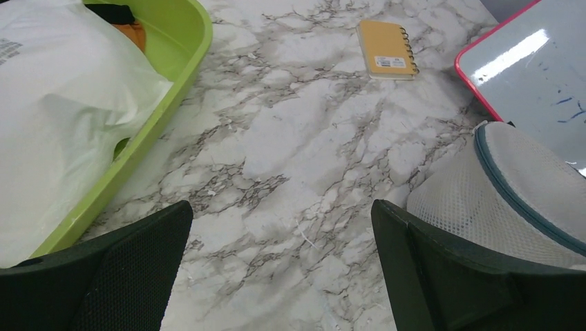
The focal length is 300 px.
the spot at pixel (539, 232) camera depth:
9 inches
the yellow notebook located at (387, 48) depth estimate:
19 inches
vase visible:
Nope
